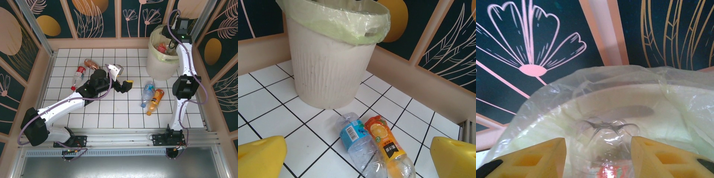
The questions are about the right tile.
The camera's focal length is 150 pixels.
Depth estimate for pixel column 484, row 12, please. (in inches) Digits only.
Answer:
6.6
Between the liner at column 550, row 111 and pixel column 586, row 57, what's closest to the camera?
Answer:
liner at column 550, row 111
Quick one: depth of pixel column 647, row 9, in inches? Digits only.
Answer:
7.3
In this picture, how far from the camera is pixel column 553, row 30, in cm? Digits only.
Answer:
19.6
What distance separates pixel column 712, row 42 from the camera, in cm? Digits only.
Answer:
24.5
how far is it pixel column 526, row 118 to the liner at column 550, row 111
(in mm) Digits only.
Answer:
21
